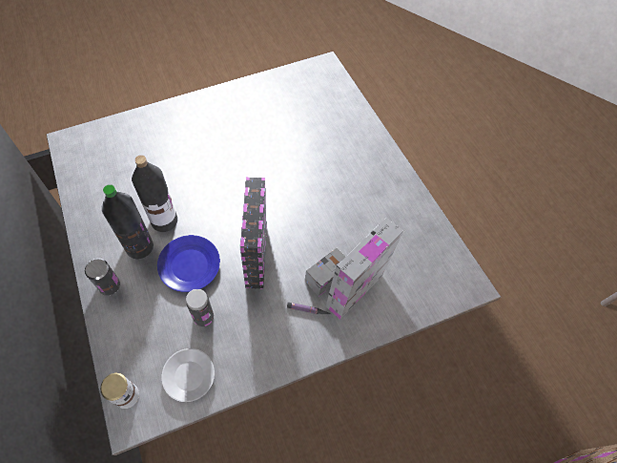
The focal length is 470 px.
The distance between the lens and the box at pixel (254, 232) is 4 feet.
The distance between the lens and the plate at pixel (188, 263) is 5 feet.
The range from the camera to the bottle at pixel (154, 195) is 4 feet.
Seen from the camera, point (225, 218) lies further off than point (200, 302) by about 1 foot.
